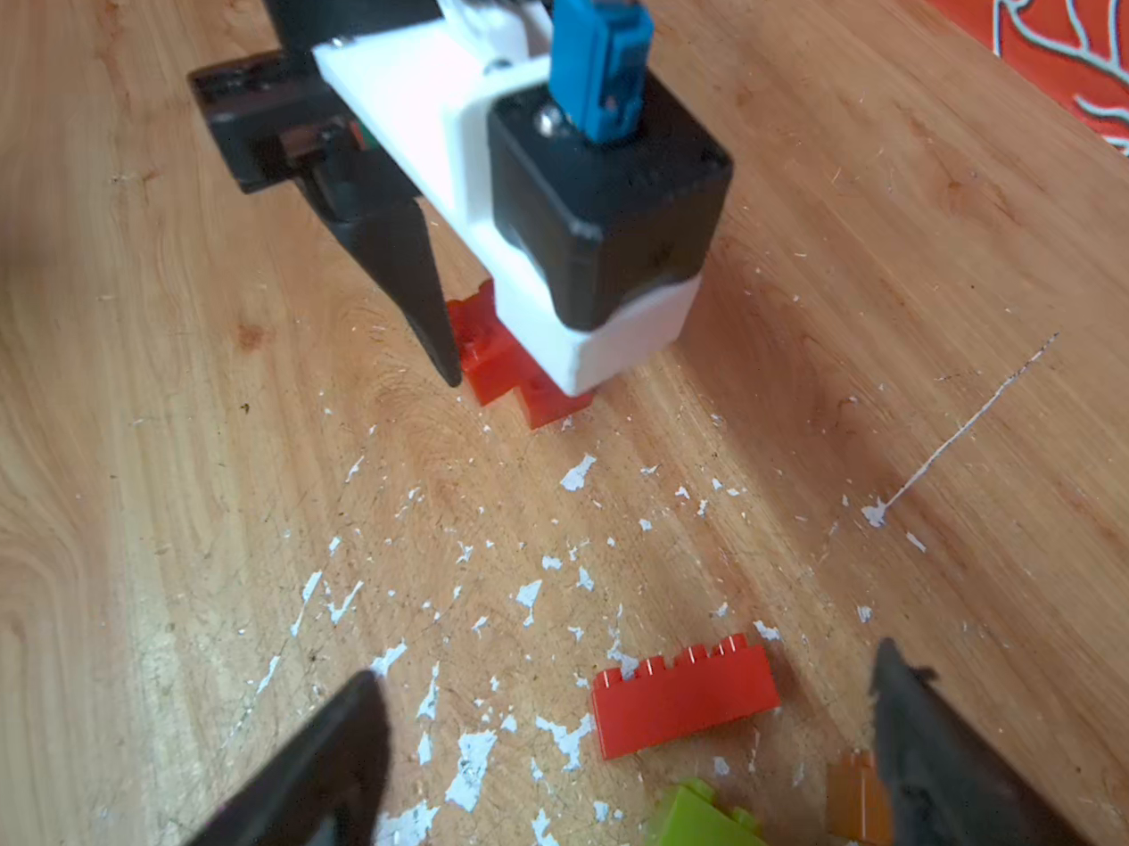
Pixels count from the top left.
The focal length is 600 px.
For the brown brick seen at (859, 800) to get to the long red brick seen at (680, 696), it must be dragged across the image to the left.
Toward the lime brick seen at (711, 840), the long red brick seen at (680, 696) must move in the image in this vertical direction: down.
